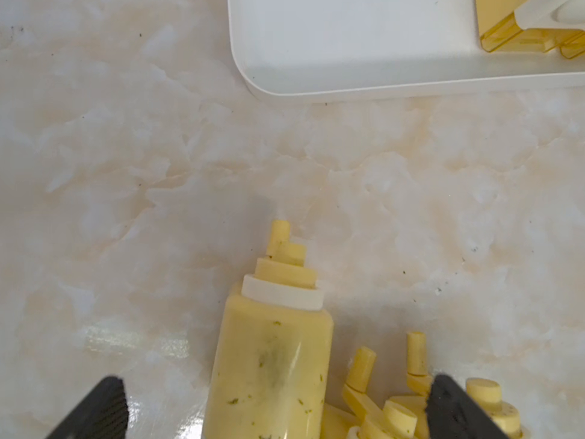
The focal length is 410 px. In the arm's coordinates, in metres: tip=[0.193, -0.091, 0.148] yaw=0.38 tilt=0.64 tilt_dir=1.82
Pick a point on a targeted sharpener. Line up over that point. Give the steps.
Targeted sharpener: at (263, 412)
Going straight down, the gripper lands at: (265, 341)
Gap right in the picture ~ 0.000 m
Gap up in the picture ~ -0.022 m
Picture right, in the arm's axes = (cos(yaw), sin(yaw)) = (cos(0.38), sin(0.38)) = (0.929, 0.371)
Picture up, in the arm's axes = (-sin(yaw), cos(yaw)) = (-0.371, 0.929)
Move = gap right * picture right + gap up * picture up = 0.000 * (0.929, 0.371) + (-0.022) * (-0.371, 0.929) = (0.008, -0.020) m
Goal = tip + move = (0.193, -0.091) + (0.008, -0.020) = (0.201, -0.111) m
Length of the move = sqrt(0.008**2 + (-0.020)**2) = 0.022 m
Lined up already (within 0.02 m)? 0.022 >= 0.02, so no
